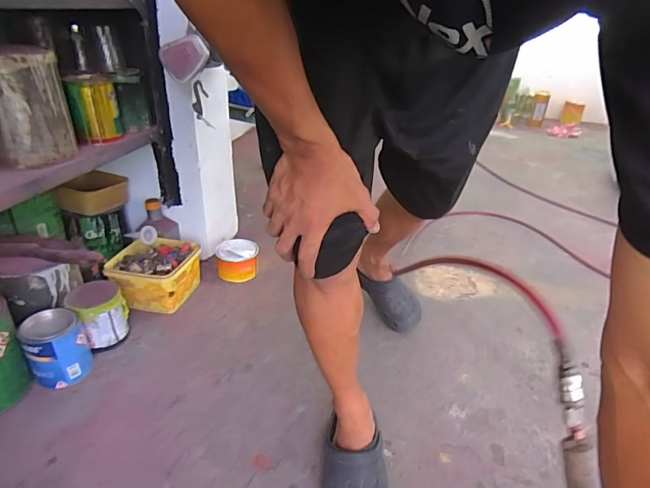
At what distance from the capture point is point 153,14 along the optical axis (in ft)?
3.447

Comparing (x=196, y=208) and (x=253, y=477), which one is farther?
(x=196, y=208)

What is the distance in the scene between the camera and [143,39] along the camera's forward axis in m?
1.061

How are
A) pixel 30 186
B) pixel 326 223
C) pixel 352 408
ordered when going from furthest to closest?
pixel 30 186 → pixel 352 408 → pixel 326 223

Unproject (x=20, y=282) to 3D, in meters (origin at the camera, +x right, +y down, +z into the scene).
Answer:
(-0.655, 0.082, 0.944)

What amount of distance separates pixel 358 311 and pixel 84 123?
75.8cm

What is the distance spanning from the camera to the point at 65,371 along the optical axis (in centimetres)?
89.8

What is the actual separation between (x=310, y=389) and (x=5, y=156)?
2.448 feet

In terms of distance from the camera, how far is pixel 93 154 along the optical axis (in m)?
0.988

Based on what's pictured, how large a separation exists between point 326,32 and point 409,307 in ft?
2.627

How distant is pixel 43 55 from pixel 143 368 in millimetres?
666

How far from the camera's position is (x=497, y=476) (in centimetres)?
76.2

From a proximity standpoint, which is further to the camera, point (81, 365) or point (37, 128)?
point (81, 365)

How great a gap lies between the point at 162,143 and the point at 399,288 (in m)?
0.752

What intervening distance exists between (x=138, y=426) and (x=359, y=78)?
0.763 m

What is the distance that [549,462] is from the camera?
78.7cm

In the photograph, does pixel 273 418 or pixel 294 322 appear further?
pixel 294 322

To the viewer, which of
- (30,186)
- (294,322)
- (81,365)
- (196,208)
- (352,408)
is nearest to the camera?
(352,408)

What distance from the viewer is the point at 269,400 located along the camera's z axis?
2.952ft

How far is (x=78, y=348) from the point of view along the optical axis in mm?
920

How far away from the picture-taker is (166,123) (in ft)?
3.820

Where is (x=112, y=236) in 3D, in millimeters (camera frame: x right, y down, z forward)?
(-600, -21, 1230)

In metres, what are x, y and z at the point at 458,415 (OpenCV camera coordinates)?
(0.284, 0.363, 0.880)
